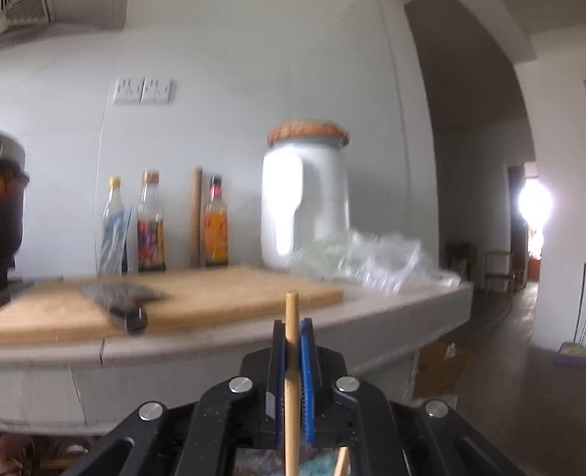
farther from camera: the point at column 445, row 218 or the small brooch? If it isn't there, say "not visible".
not visible

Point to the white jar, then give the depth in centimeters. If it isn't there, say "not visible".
column 306, row 199, 62 centimeters

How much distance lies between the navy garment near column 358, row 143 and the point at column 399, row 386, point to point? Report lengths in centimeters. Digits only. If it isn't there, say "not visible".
not visible

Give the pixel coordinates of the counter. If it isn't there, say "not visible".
column 195, row 348

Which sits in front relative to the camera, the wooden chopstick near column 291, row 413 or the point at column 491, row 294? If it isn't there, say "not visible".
wooden chopstick near column 291, row 413

